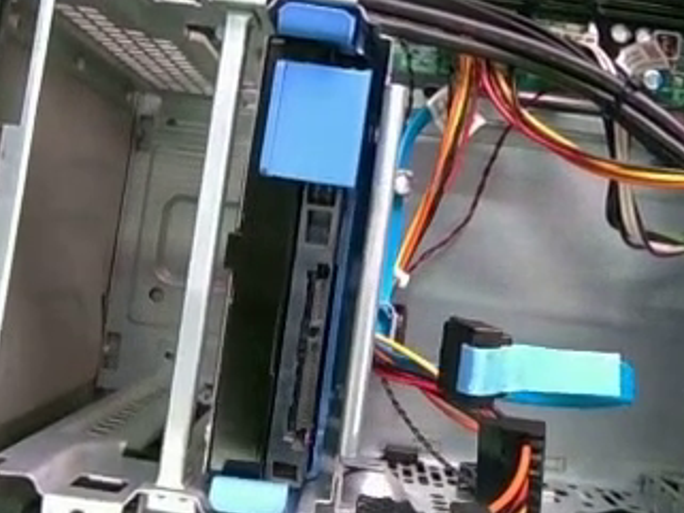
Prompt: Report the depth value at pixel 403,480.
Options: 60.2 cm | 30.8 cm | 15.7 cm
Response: 30.8 cm

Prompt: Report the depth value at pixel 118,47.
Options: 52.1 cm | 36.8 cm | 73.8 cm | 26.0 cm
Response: 26.0 cm

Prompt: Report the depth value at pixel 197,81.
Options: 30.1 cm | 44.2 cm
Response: 30.1 cm

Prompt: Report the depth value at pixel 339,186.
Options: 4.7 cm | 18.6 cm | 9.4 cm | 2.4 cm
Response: 18.6 cm

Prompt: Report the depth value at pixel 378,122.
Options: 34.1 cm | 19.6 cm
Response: 19.6 cm

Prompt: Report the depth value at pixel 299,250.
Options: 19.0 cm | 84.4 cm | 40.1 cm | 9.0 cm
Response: 19.0 cm

